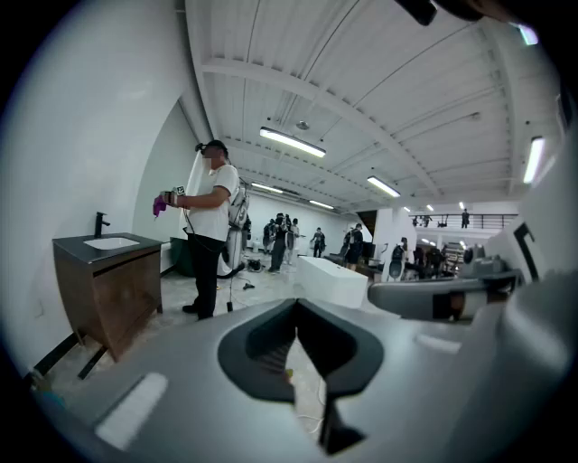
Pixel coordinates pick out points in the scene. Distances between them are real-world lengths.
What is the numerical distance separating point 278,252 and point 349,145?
2522mm

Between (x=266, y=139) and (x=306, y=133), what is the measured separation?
786mm

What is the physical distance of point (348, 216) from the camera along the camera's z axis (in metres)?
4.646

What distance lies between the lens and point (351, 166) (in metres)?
2.715

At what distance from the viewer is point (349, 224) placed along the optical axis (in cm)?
463.5

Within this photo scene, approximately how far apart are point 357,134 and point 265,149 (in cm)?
181.8

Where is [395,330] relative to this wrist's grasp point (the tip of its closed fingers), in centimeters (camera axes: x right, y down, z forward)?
(4.4, -0.4, -6.0)

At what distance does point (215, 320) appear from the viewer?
2.53 inches

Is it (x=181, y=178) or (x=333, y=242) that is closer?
(x=181, y=178)

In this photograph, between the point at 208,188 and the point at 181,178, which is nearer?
the point at 208,188

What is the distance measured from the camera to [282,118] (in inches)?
68.66

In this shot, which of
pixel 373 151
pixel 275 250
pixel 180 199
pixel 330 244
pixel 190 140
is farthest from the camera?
pixel 330 244

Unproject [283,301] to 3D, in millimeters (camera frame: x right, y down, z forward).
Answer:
(-6, 53, 96)

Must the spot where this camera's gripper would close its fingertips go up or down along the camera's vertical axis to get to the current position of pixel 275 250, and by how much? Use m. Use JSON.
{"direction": "down", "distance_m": 0.342}

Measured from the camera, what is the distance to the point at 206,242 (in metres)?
0.877

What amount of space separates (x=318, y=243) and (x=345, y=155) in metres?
2.582

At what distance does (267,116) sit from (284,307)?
2463 mm

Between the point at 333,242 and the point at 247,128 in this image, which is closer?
the point at 247,128

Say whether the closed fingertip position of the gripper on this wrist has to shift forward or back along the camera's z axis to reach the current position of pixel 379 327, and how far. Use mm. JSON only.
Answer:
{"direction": "back", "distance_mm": 55}

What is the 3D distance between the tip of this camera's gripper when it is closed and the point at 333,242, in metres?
4.660

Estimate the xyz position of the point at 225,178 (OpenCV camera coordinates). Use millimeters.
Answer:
(-477, -389, 904)

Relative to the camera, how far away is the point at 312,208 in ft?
14.702

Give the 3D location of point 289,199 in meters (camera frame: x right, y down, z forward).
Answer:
(-0.042, -1.062, 4.393)

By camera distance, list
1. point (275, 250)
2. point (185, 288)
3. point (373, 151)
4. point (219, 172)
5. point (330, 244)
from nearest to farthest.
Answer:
point (219, 172), point (185, 288), point (373, 151), point (275, 250), point (330, 244)

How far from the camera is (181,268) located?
1.684m

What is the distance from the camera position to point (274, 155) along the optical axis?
2.694 metres

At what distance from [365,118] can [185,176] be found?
2.967 meters
